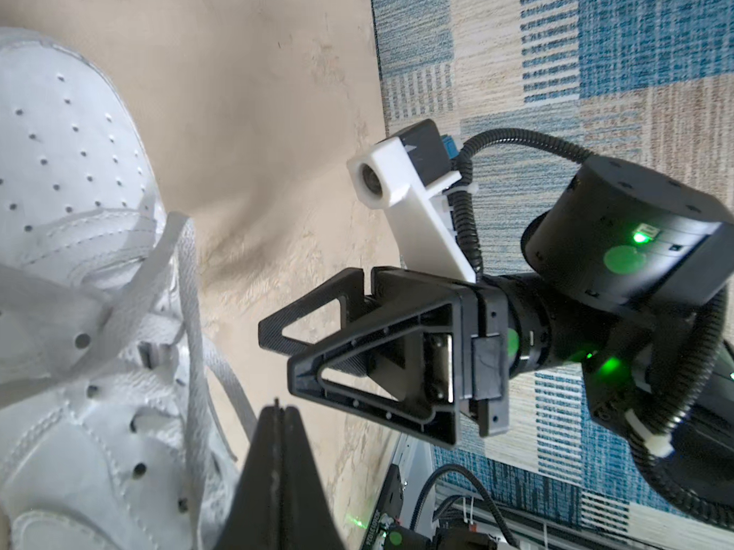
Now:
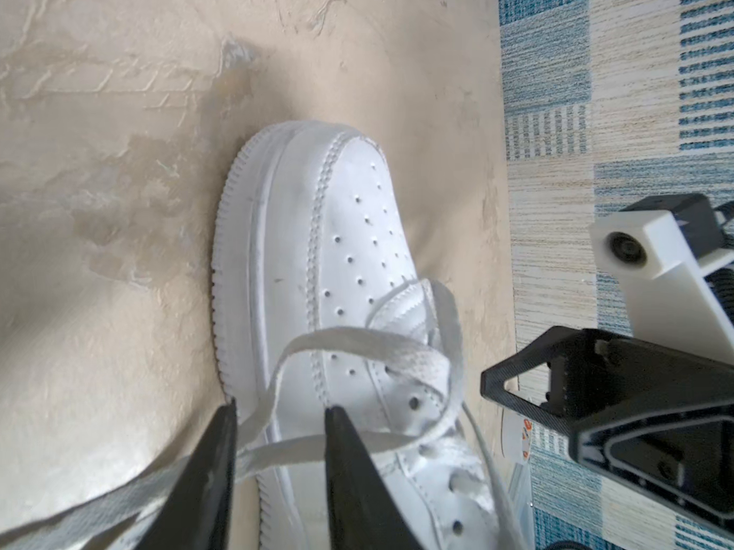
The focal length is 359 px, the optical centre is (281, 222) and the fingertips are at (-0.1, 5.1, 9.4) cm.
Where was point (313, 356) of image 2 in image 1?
out of view
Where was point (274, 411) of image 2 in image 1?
out of view
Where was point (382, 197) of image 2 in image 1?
[73, 113]
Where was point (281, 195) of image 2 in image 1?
out of view
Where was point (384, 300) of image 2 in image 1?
[49, 227]
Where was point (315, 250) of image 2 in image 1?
out of view
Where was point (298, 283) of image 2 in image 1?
out of view
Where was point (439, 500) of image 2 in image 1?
[118, 445]
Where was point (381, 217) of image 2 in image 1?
[64, 135]
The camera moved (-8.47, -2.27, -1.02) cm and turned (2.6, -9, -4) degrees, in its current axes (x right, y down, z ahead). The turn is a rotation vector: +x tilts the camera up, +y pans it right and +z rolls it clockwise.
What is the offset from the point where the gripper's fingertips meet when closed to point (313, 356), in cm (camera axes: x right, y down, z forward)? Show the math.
Same point in image 1: out of view, so can't triangulate
Depth ≈ 12.0 cm
Right of the camera ≈ 1.1 cm
Down from the camera ≈ 4.2 cm
Offset = (right, down, depth) − fingertips = (1.1, 4.2, 12.0) − (-0.1, 5.1, 9.4) = (1.2, -0.9, 2.6) cm
Between the fingers? no
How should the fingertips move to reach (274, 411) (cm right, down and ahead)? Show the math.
Same point in image 1: out of view, so can't triangulate
Depth ≈ 12.6 cm
Right of the camera ≈ -0.2 cm
Down from the camera ≈ 6.2 cm
Offset = (right, down, depth) − fingertips = (-0.2, 6.2, 12.6) − (-0.1, 5.1, 9.4) = (-0.1, 1.1, 3.2) cm
Between the fingers? no
